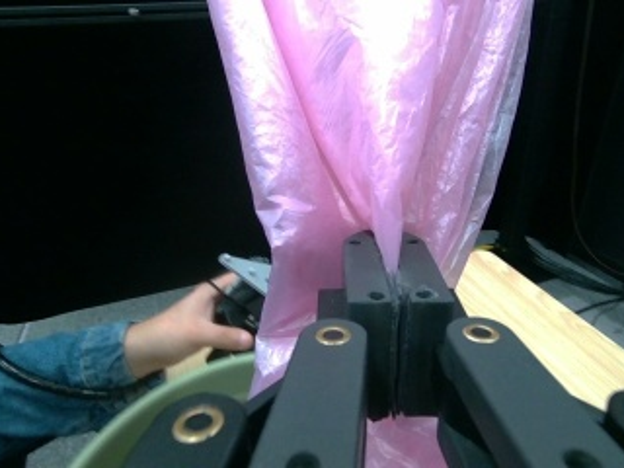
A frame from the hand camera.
<question>Point to the bag.</question>
<answer>(371,117)</answer>
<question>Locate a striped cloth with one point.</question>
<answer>Not in frame.</answer>
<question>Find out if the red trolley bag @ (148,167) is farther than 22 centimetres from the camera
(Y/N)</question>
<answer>Not in this picture.</answer>
